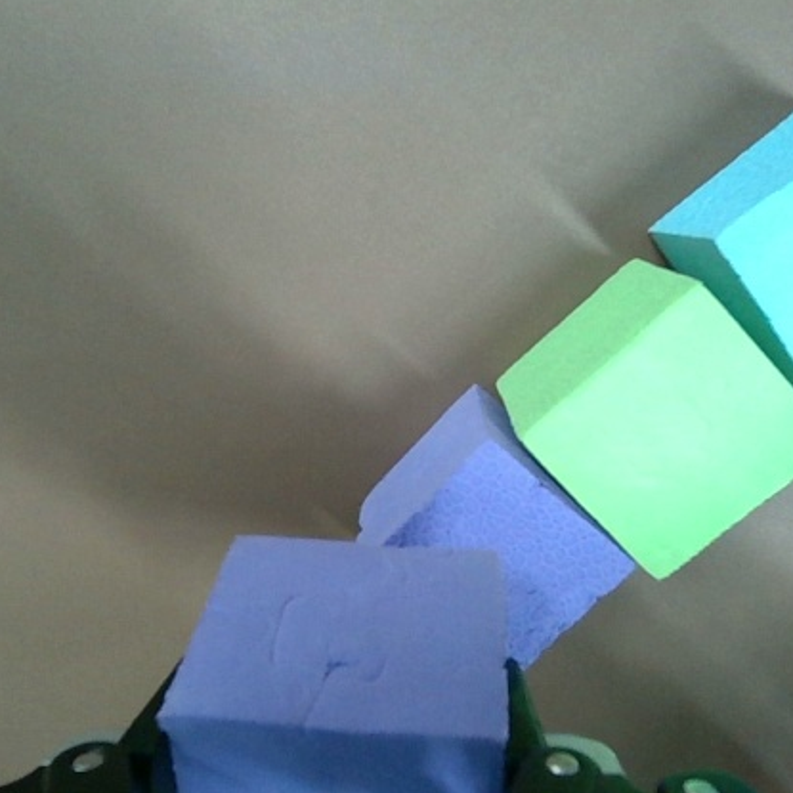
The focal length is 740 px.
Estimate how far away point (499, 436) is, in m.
0.204
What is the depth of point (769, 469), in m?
0.197
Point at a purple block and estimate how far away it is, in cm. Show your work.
Location: (337, 709)
Edge pixels: (161, 711), (507, 711)
Span in the image = 507 - 161 = 346 px
Real span ≈ 5.6 cm
Distance from the camera = focal length · real span / span in the image = 740 · 5.6 / 346 = 12.0 cm
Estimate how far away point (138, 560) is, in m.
0.276
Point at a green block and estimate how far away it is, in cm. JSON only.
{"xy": [646, 400], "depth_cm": 19.1}
